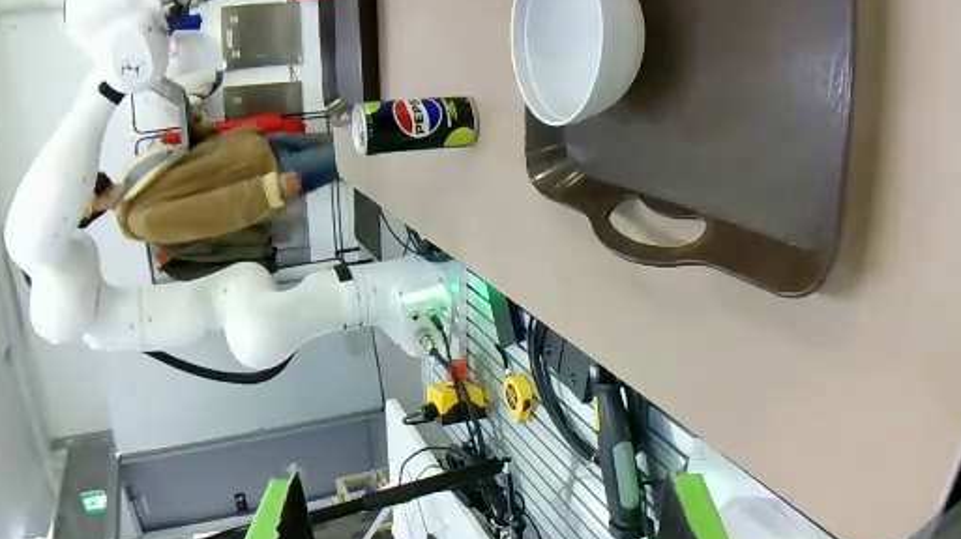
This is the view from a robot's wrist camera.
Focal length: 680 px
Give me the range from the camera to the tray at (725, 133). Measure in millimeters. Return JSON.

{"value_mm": 345}

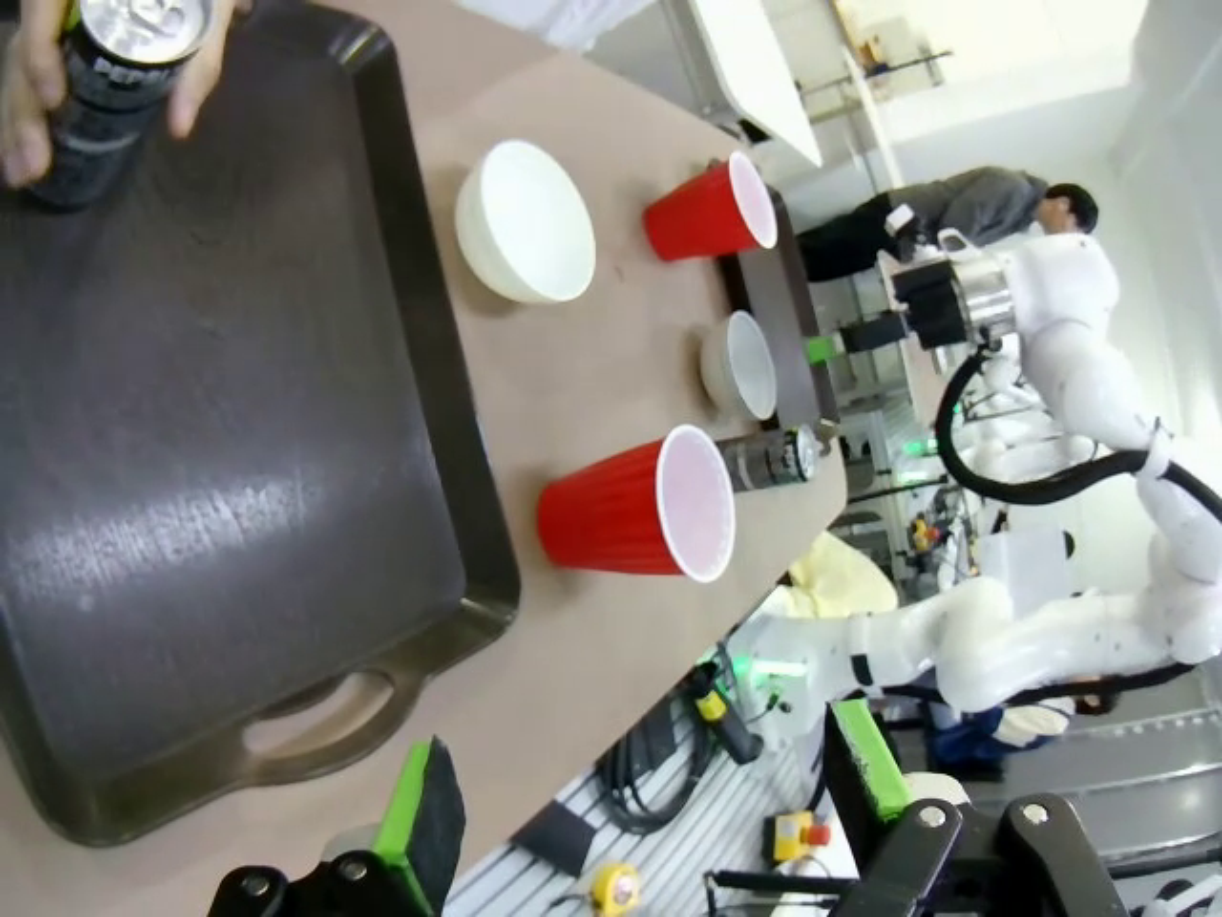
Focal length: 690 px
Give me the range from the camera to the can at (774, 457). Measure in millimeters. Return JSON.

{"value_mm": 588}

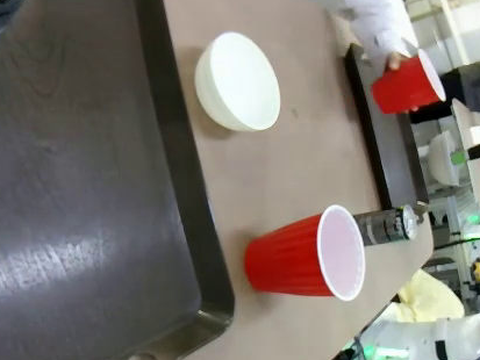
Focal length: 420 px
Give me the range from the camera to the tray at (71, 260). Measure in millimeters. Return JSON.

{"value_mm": 285}

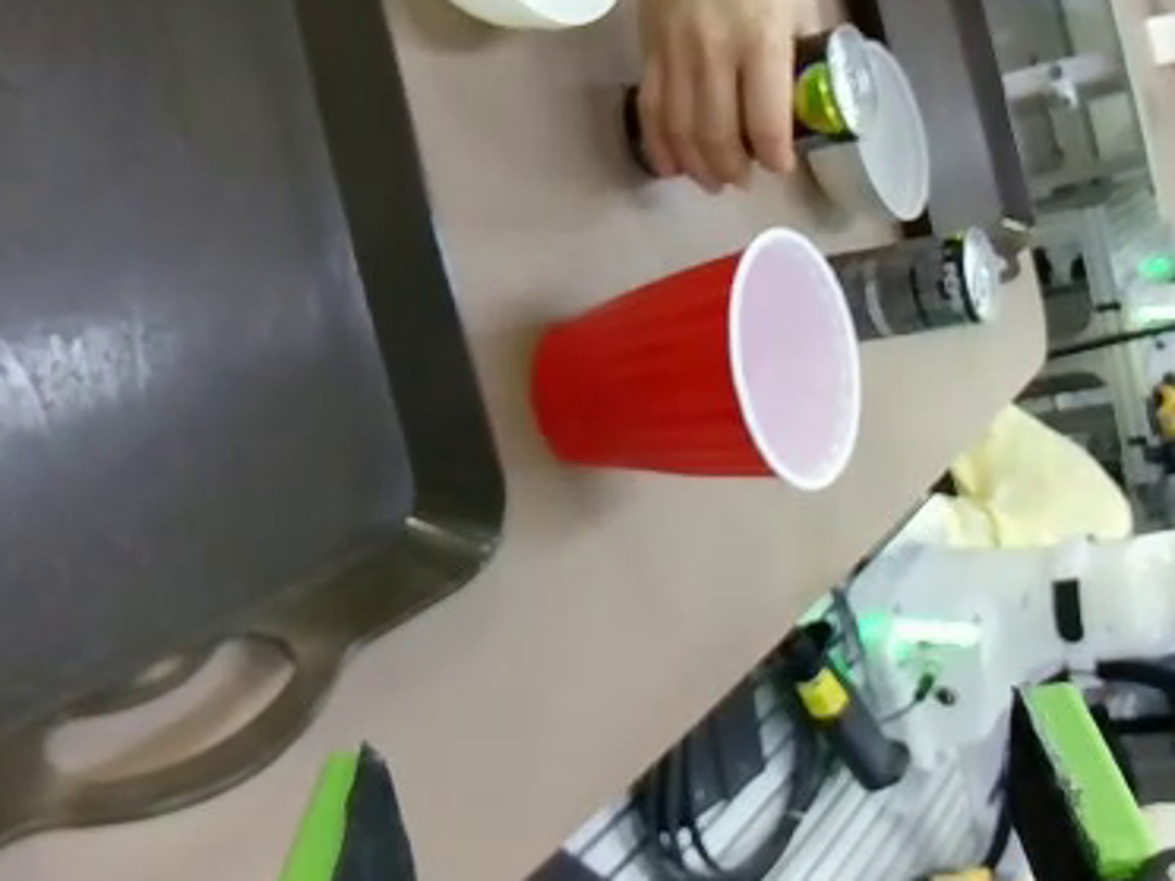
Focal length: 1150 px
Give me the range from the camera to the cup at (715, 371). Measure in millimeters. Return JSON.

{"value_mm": 390}

